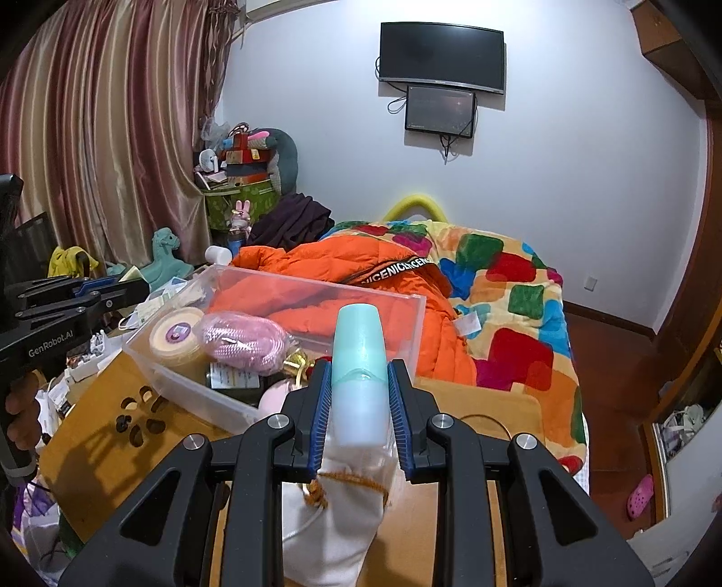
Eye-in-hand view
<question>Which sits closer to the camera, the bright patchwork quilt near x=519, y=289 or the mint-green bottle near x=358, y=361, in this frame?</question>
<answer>The mint-green bottle sits closer.</answer>
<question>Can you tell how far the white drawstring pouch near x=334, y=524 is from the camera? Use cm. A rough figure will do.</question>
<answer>Looks like 13 centimeters.</answer>
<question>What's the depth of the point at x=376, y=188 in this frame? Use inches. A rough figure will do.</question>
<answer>It's roughly 67 inches from the lens.</answer>
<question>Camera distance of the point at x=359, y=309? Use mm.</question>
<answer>The camera is 140 millimeters from the point at x=359, y=309.</answer>
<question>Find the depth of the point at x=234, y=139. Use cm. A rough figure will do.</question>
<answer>The camera is 149 centimeters from the point at x=234, y=139.</answer>
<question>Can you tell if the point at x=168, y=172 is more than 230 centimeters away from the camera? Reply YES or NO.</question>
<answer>NO</answer>
